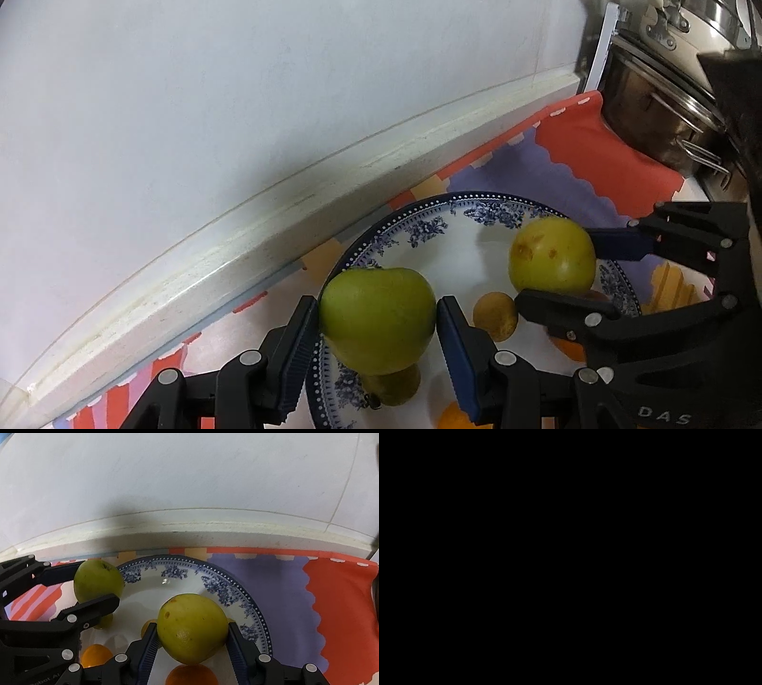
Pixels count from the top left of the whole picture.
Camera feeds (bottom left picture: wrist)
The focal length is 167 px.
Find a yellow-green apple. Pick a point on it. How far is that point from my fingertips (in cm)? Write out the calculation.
Where the fingertips would meet: pixel (193, 627), depth ≈ 12.9 cm
Yellow-green apple: pixel (192, 628), depth ≈ 9.5 cm
Ahead = object depth − fingertip depth = 9.5 − 12.9 = -3.4 cm
Right of the fingertips ≈ -0.1 cm
Down from the fingertips ≈ -0.9 cm
Total distance = √(ahead² + right² + down²) = √((-3.4)² + (-0.1)² + (-0.9)²) = 3.5 cm
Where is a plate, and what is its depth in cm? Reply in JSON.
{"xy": [255, 609], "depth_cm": 15.1}
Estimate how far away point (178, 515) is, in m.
0.175
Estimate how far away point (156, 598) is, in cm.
17.6
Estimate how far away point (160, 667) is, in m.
0.138
